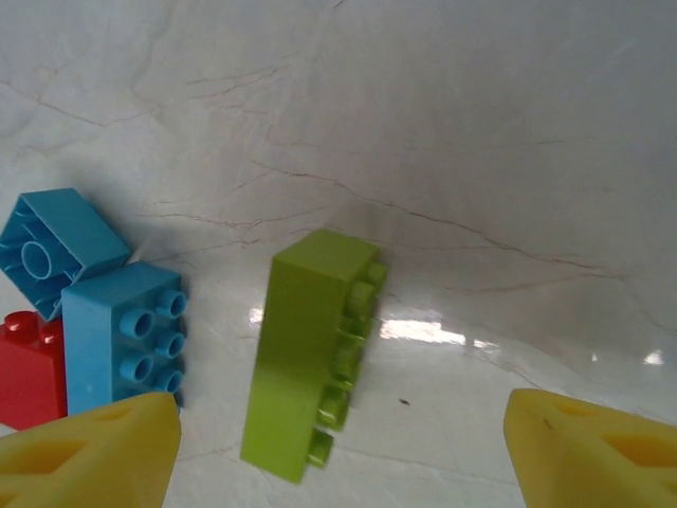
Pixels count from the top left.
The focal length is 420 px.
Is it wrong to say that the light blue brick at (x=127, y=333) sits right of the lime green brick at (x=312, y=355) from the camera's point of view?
Yes.
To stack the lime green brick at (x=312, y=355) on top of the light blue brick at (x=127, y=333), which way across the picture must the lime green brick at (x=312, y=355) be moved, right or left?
Left.
